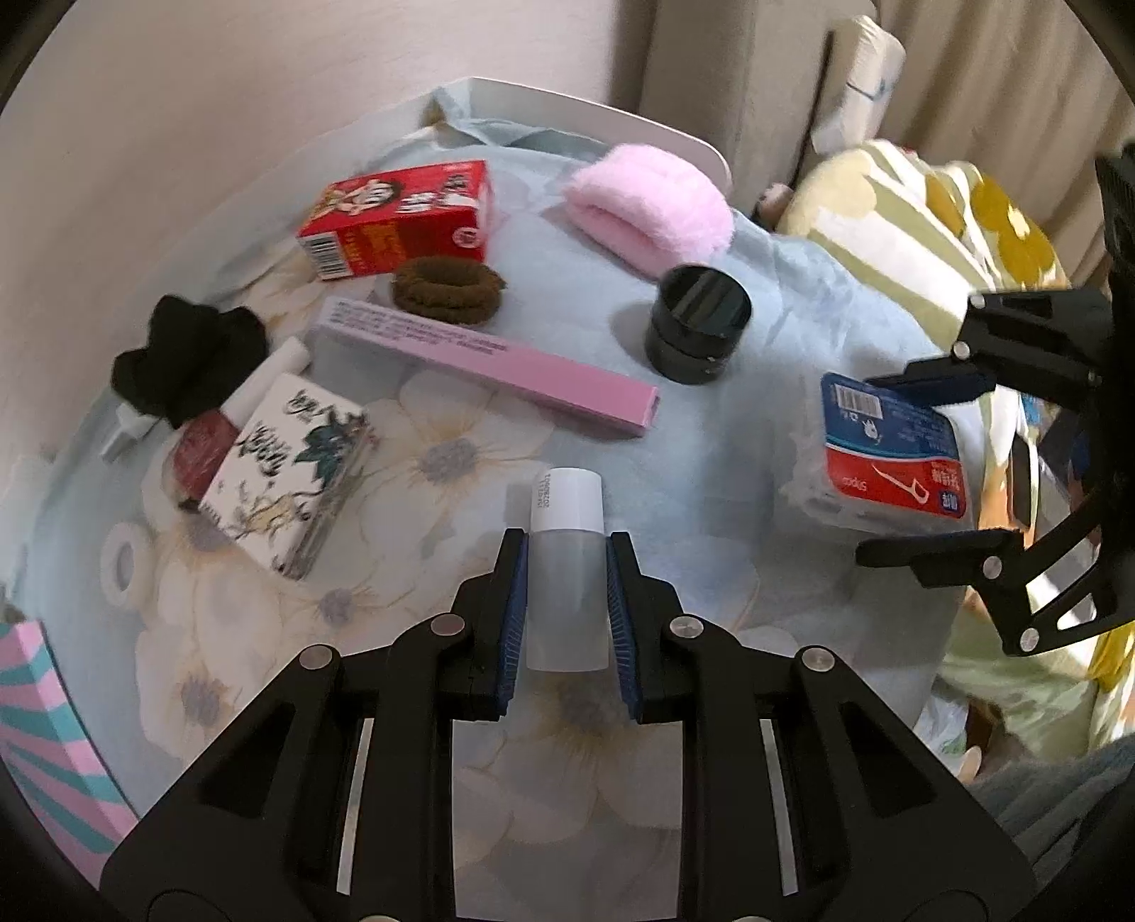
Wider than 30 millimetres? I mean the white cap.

no

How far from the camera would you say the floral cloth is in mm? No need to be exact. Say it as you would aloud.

one hundred thirty-seven millimetres

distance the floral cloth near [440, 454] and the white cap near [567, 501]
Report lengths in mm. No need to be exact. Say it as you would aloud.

forty-seven millimetres

